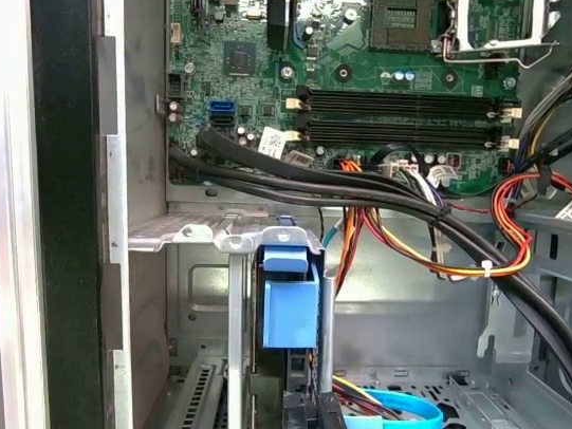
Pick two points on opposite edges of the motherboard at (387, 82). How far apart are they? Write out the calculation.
Actual size ≈ 24.0 cm
Endpoints: (169, 82), (516, 82)
Apparent size = 516 - 169 = 347 px
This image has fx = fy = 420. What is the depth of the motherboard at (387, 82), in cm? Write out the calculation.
Distance = focal length · actual size / apparent size = 420 · 24.0 / 347 = 29.0 cm
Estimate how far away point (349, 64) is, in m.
0.287
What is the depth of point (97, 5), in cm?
13.4
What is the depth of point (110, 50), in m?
0.138
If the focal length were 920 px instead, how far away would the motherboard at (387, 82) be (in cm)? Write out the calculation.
Distance = focal length · actual size / apparent size = 920 · 24.0 / 347 = 63.6 cm
